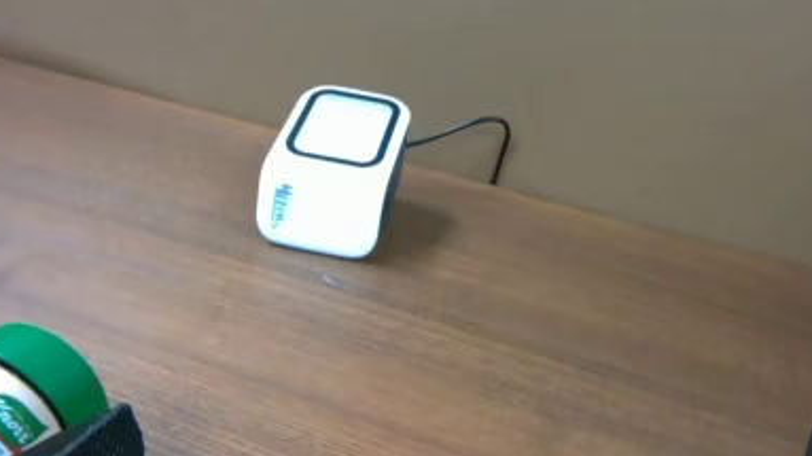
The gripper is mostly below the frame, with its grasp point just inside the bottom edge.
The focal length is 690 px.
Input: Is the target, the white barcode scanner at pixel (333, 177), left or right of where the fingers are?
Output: left
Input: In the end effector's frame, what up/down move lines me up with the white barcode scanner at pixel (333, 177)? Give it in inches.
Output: down by 4.6 inches
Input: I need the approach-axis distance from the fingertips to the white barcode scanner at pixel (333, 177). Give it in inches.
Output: 14.5 inches
